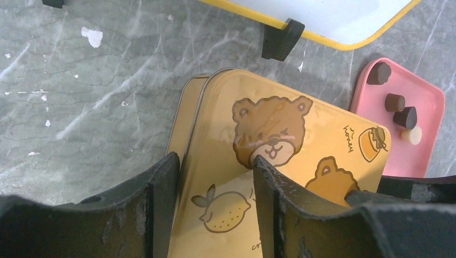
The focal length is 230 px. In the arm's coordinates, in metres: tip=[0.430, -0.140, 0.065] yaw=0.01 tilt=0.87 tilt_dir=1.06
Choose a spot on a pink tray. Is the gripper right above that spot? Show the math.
Pink tray: pixel (409, 158)
Spot straight below the gripper: (217, 157)
Error right in the image ~ 0.366 m
Error up in the image ~ -0.061 m
Image right, in the arm's axes = (cos(yaw), sin(yaw)) = (cos(0.01), sin(0.01)) = (1.000, 0.010)
Image up, in the arm's axes = (-sin(yaw), cos(yaw)) = (-0.010, 1.000)
Move = error right * image right + error up * image up = 0.366 * (1.000, 0.010) + (-0.061) * (-0.010, 1.000) = (0.367, -0.057) m
Goal = tip + move = (0.430, -0.140) + (0.367, -0.057) = (0.797, -0.197) m
Distance to move = sqrt(0.367**2 + (-0.057)**2) = 0.371 m
Lined up (within 0.02 m)? 0.371 >= 0.02, so no
